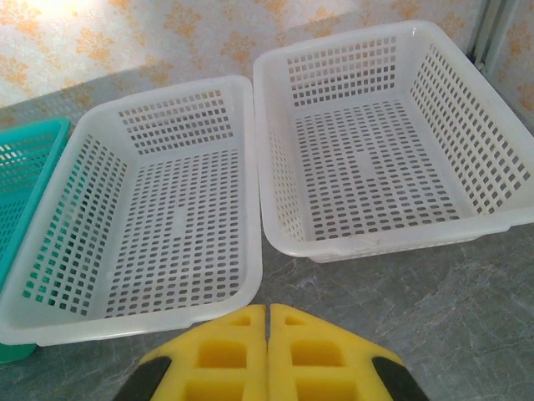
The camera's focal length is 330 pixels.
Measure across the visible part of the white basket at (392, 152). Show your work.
True size ≈ 26.5 cm
Edge pixels: (258, 157), (517, 119)
Size in the image = sqrt((517 - 258)^2 + (157 - 119)^2) = 262 px
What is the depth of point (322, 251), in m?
0.280
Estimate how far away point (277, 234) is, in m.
0.298
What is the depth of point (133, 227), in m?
0.466
